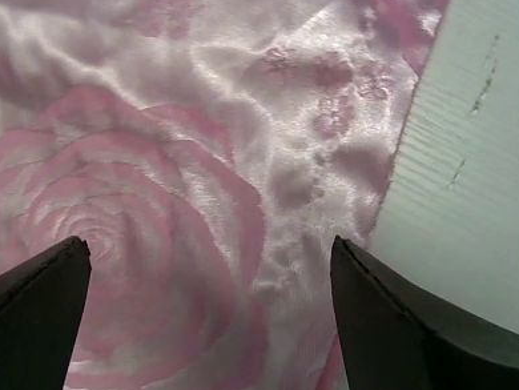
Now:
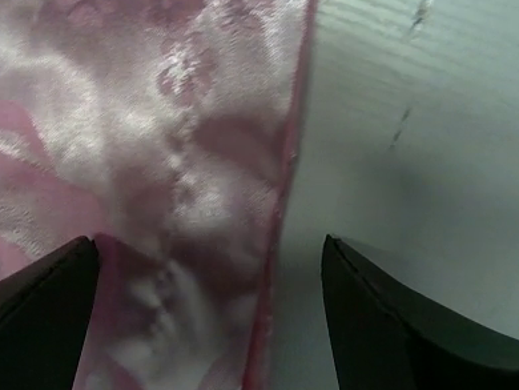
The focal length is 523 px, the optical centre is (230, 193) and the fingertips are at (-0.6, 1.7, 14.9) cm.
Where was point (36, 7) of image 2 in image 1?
[244, 68]
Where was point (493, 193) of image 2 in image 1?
[512, 220]
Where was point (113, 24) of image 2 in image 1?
[291, 84]
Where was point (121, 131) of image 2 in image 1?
[284, 148]
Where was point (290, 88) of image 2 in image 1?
[396, 136]
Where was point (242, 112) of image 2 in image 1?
[364, 147]
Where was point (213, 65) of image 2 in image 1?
[351, 116]
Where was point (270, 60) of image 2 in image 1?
[387, 118]
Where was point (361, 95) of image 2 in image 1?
[436, 147]
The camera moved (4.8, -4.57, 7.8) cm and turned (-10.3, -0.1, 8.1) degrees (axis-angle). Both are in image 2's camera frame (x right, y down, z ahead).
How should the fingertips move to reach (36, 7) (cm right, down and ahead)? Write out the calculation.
In image 1: (244, 68)
Lens distortion: small
With the camera's turn undone = (244, 68) rotated by (10.3, 0.1, -8.1) degrees = (220, -38)
Parallax in x = 220 - 36 = 184 px
Pixels from centre = 220 - 230 = -10 px
Depth = (focal length × move right - pixels from centre × move ahead) / parallax = (523 × 4.8 - (-10) × 7.8) / 184 = (2510.4 - (-78)) / 184 = 2588.4 / 184 = 14.1 cm
Right of the camera = (x - centre x) × depth / focal length = (36 - 230) × 14.1 / 523 = -5.2 cm
Down from the camera = (y - centre y) × depth / focal length = (7 - 193) × 14.1 / 523 = -5.0 cm
Offset = (right, down, depth) - fingertips = (-5.2, -5.0, 14.1) - (-0.6, 1.7, 14.9) = (-4.6, -6.7, -0.8) cm
Between the fingers? no
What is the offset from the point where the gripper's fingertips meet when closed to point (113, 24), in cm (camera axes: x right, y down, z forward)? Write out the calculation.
In image 1: (291, 84)
Lens distortion: small
With the camera's turn undone = (291, 84) rotated by (10.3, 0.1, -8.1) degrees = (272, -27)
Parallax in x = 272 - 113 = 159 px
Pixels from centre = 272 - 230 = 42 px
Depth = (focal length × move right - pixels from centre × move ahead) / parallax = (523 × 4.8 - 42 × 7.8) / 159 = (2510.4 - 327.6) / 159 = 2182.8 / 159 = 13.7 cm
Right of the camera = (x - centre x) × depth / focal length = (113 - 230) × 13.7 / 523 = -3.1 cm
Down from the camera = (y - centre y) × depth / focal length = (24 - 193) × 13.7 / 523 = -4.4 cm
Offset = (right, down, depth) - fingertips = (-3.1, -4.4, 13.7) - (-0.6, 1.7, 14.9) = (-2.5, -6.1, -1.2) cm
Between the fingers? no
